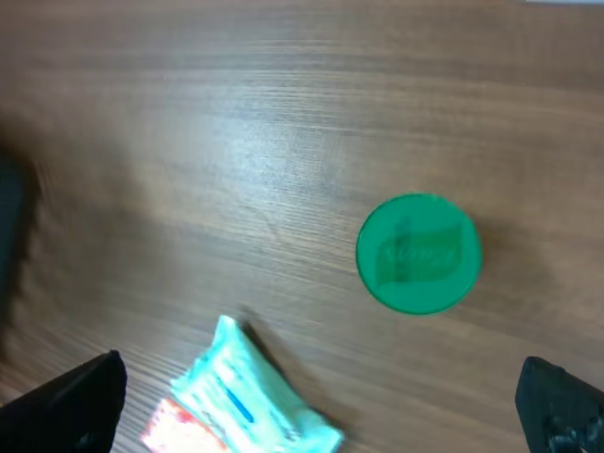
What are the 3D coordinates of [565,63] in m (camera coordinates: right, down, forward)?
(0.179, -0.111, 0.266)

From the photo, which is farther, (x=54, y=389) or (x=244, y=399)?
(x=244, y=399)

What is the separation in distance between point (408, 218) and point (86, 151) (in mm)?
344

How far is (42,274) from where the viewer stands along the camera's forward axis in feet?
1.403

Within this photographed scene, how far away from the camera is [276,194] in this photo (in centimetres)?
33.8

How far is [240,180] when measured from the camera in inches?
13.79

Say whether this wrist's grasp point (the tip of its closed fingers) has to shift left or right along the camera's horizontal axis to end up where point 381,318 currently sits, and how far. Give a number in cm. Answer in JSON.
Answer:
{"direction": "right", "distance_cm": 5.6}

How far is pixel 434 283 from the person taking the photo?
20.8 cm

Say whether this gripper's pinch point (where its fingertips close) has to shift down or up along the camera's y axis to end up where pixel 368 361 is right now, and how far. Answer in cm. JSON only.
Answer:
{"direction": "down", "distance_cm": 6.8}

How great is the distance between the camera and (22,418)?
0.066m

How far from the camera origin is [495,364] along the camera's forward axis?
0.902ft

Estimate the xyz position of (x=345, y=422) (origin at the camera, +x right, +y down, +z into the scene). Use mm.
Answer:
(34, 150, 311)

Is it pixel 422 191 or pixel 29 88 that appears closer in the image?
pixel 422 191

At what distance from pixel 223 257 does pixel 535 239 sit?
0.241 m

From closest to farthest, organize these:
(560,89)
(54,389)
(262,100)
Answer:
(54,389) → (560,89) → (262,100)

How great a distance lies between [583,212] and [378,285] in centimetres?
15.7

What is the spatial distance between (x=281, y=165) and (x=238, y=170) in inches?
1.56

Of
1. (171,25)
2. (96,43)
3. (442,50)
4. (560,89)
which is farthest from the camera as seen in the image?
(96,43)

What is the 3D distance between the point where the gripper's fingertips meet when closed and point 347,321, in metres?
0.224

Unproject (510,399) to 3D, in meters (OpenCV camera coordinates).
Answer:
(0.142, 0.118, 0.271)

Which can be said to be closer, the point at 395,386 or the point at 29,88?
the point at 395,386

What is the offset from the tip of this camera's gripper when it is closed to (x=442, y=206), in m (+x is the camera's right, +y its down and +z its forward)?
(0.068, -0.045, 0.113)

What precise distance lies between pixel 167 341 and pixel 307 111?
0.773 ft

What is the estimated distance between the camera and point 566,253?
26.2 centimetres

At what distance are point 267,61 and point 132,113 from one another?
0.473ft

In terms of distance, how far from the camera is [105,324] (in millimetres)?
396

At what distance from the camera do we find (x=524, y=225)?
0.891 ft
